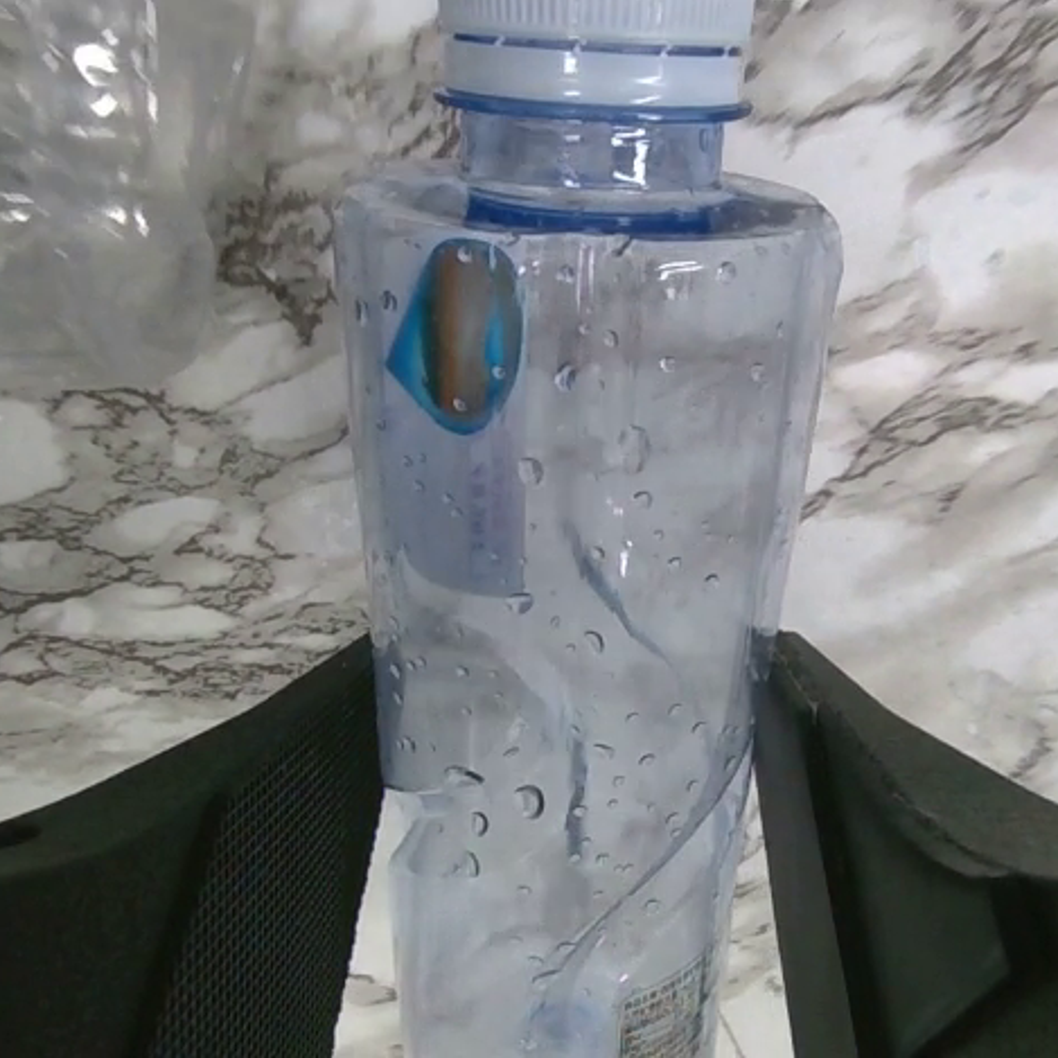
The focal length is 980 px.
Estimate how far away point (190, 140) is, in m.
0.171
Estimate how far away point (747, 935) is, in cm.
26.9
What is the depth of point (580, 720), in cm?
11.4
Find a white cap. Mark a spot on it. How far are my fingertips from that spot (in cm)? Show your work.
Where the fingertips would meet: at (572, 651), depth ≈ 14.9 cm
White cap: at (594, 41), depth ≈ 9.0 cm
Forward = object depth − fingertip depth = 9.0 − 14.9 = -5.9 cm
Right of the fingertips ≈ 0.5 cm
Down from the fingertips ≈ -6.4 cm
Straight-line distance = √(forward² + right² + down²) = √((-5.9)² + 0.5² + (-6.4)²) = 8.7 cm
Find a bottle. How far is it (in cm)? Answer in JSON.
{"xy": [587, 285], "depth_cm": 9.1}
